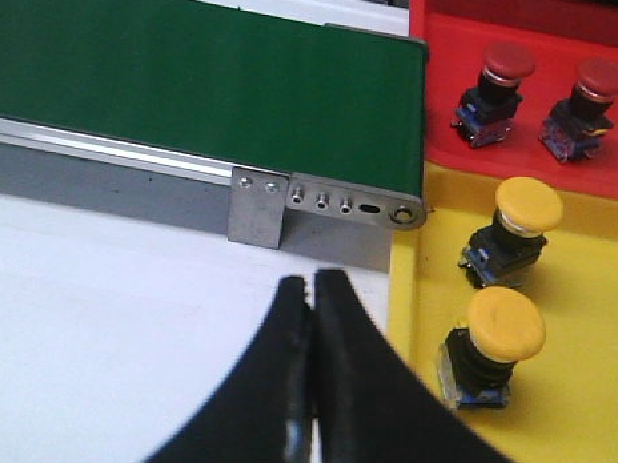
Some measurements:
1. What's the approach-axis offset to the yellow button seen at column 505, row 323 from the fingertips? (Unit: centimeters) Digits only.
16.5
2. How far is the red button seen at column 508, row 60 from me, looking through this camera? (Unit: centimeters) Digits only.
45.9
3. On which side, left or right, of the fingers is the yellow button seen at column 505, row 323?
right
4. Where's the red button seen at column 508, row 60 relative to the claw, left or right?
right
